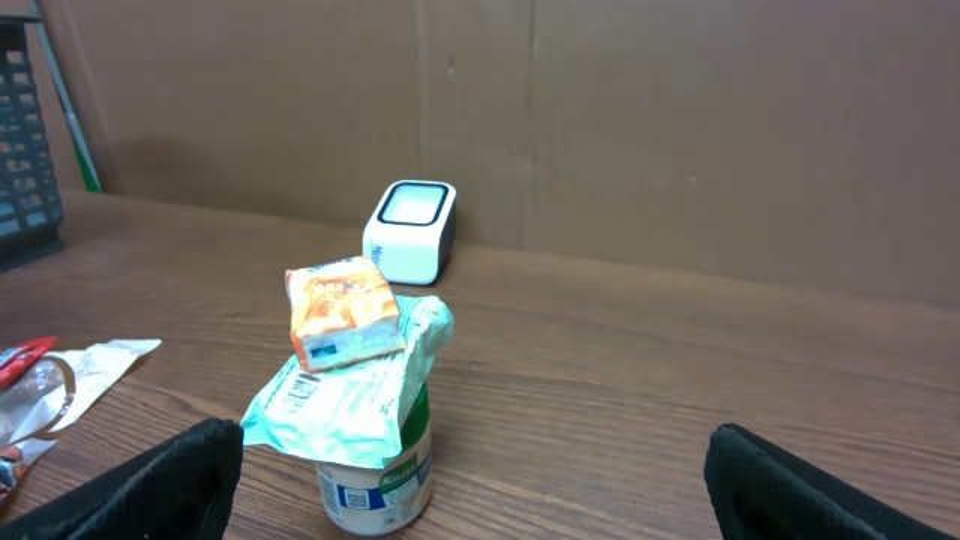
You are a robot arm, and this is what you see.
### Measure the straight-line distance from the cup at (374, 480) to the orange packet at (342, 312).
~3 inches

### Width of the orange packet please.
~2 inches

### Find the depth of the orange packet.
~10 inches

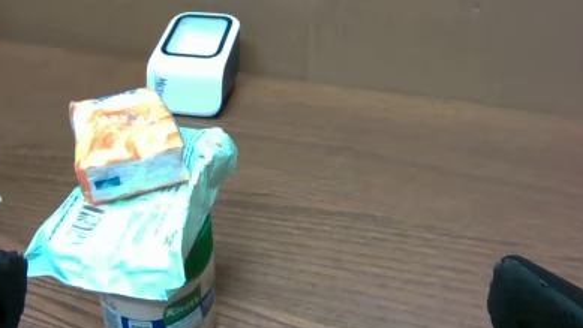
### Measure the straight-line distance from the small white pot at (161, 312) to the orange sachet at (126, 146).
~3 inches

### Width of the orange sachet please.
~2 inches

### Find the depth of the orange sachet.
~10 inches

